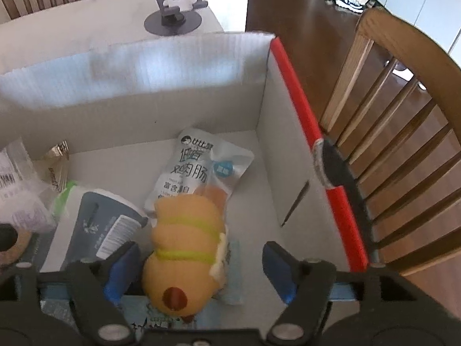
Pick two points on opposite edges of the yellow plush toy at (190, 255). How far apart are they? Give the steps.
Physical size ≈ 4.0 cm
Opposite edges: (152, 253), (225, 257)
Apparent size = √((225 - 152)² + (257 - 253)²) = 73 px
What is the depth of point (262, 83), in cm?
22.2
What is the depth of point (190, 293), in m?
0.143
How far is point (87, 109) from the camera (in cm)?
22.1
